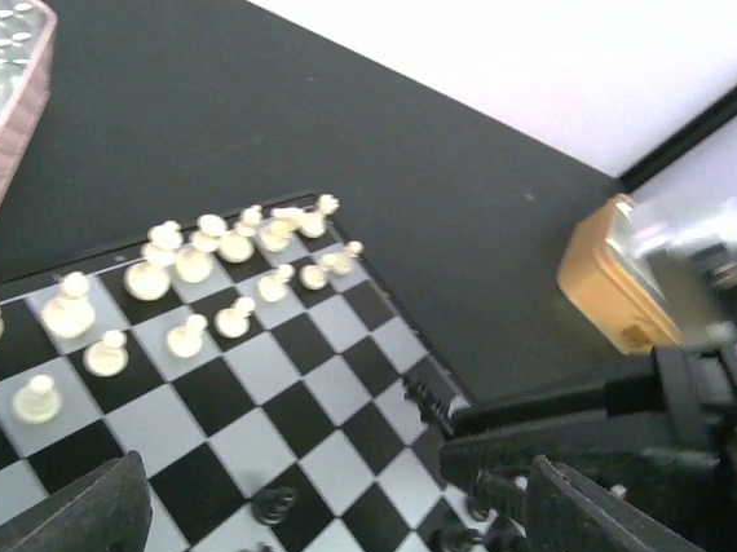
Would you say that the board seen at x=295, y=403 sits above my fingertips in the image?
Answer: Yes
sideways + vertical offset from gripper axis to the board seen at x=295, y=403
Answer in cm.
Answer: Left 2.3cm, down 8.2cm
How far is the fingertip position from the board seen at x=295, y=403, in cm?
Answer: About 16.5cm
